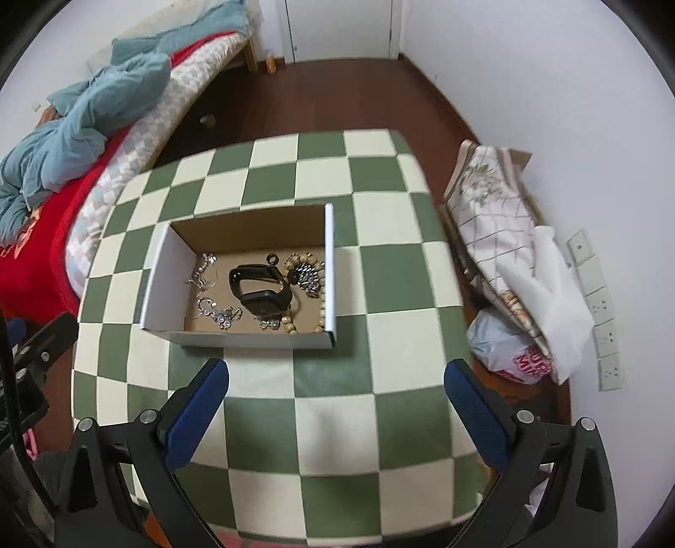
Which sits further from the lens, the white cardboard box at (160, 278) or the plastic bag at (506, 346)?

The plastic bag.

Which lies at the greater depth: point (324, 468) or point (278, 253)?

Point (278, 253).

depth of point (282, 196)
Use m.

0.327 m.

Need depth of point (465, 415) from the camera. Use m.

0.085 m.

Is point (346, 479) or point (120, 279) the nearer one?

Point (346, 479).

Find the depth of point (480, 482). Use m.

0.184 m.

